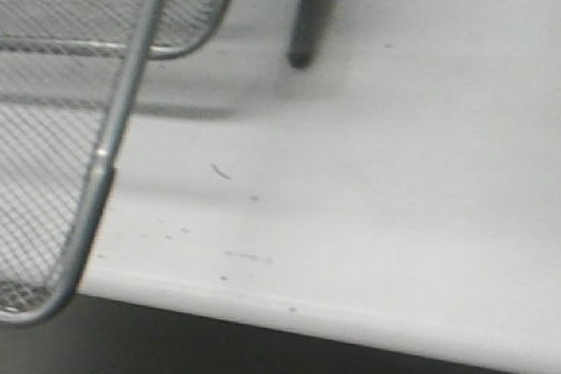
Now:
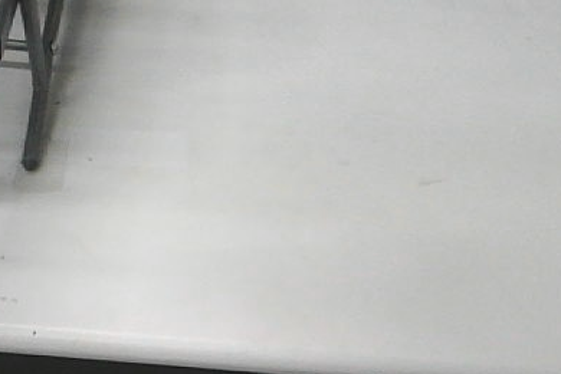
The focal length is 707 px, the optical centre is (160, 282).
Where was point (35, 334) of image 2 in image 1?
[293, 310]
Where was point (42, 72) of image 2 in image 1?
out of view
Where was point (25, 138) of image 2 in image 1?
[294, 20]
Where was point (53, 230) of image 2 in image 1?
[327, 160]
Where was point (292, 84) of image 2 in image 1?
out of view
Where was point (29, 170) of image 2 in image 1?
[297, 67]
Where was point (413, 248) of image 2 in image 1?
out of view
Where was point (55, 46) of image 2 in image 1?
out of view
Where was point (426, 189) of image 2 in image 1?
out of view
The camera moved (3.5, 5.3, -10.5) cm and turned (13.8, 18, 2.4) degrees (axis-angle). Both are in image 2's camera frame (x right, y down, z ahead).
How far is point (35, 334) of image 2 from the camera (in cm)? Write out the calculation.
Same point in image 1: (293, 310)
Lens distortion: small
With the camera's turn undone = (293, 310) rotated by (-13.8, -18, -2.4) degrees = (73, 485)
Parallax in y = 485 - 334 = 151 px
Pixels from centre = 485 - 282 = 203 px
Depth = (focal length × move down - pixels from centre × move ahead) / parallax = (707 × 5.3 - 203 × (-10.5)) / 151 = (3747.1 - (-2131.5)) / 151 = 5878.6 / 151 = 38.9 cm
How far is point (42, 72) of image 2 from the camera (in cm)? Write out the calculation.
Same point in image 1: out of view, so can't triangulate
Estimated depth ≈ 44.9 cm
